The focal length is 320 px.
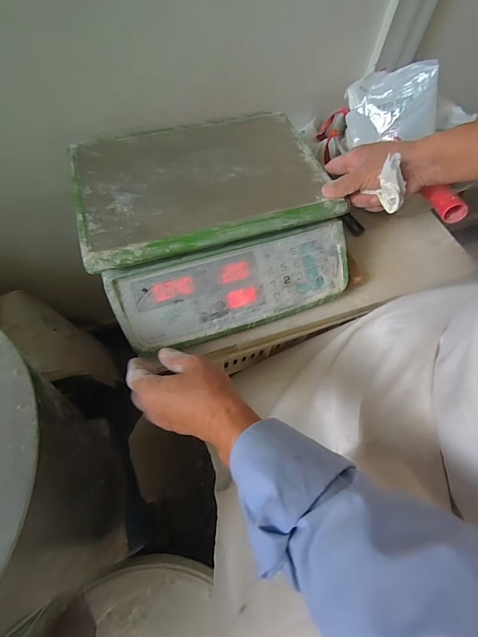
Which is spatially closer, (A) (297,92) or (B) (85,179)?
(B) (85,179)

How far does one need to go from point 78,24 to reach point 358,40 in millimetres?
421

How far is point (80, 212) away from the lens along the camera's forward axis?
379 mm

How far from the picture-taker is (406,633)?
0.462 feet

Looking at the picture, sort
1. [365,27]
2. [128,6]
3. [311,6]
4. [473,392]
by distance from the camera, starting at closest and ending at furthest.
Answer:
[473,392], [128,6], [311,6], [365,27]

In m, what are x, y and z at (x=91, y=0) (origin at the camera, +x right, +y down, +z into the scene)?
(-0.170, -0.366, 0.364)

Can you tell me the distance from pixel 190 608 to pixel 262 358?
65.5 centimetres

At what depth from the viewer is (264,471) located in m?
0.210

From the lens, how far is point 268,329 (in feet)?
1.449

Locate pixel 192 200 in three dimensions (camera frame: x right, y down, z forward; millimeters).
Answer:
(-58, -147, 395)

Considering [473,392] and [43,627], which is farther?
[43,627]

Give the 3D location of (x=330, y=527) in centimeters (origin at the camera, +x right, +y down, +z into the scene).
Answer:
(5.3, 12.1, 18.2)

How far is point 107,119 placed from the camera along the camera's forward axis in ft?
1.768

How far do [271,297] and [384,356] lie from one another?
0.157 metres

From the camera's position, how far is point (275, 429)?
237 mm

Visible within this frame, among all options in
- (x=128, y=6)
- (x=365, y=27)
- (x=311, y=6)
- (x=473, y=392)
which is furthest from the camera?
(x=365, y=27)

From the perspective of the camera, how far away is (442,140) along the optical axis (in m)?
0.336

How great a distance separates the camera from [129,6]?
14.76 inches

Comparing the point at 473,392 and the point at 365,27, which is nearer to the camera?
the point at 473,392

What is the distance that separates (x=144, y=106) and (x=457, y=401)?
1.972 ft

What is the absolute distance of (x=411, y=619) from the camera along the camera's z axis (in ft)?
0.471

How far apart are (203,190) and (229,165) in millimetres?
61

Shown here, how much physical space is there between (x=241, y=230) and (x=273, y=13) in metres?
0.337
